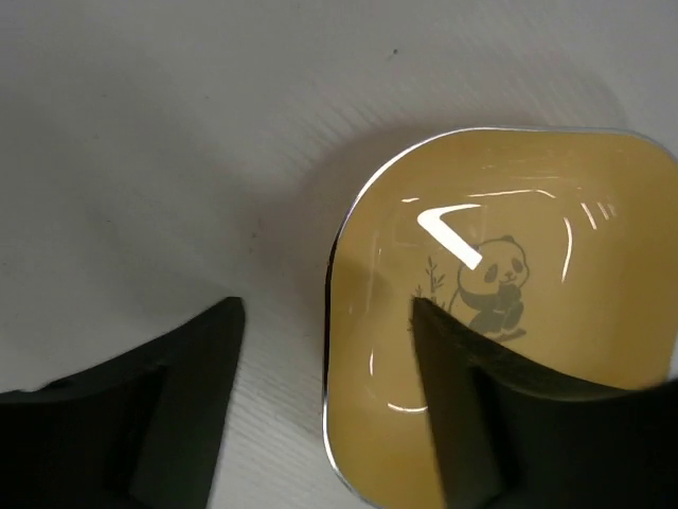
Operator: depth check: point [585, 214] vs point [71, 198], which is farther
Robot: Point [585, 214] is further away.
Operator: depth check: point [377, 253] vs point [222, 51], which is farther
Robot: Point [377, 253] is further away.
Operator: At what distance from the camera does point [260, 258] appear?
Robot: I'd estimate 5.9 inches.
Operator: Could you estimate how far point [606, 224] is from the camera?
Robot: Close to 6.4 inches.
